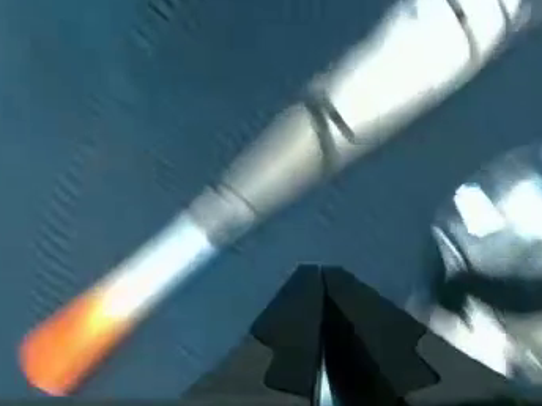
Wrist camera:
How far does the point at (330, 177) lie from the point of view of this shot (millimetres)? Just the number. 144
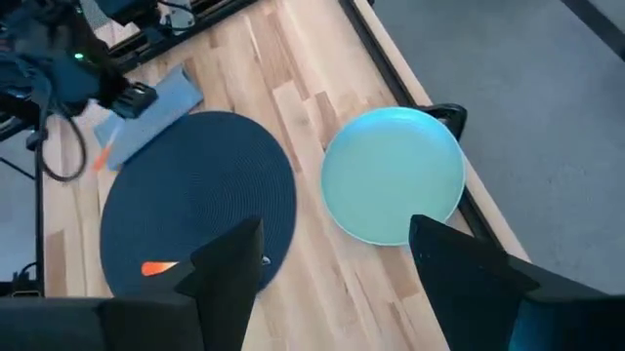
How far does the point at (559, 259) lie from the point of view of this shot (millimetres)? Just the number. 1044
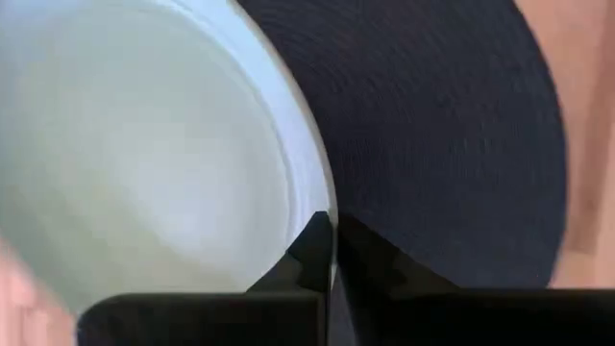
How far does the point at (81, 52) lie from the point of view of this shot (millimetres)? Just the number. 169
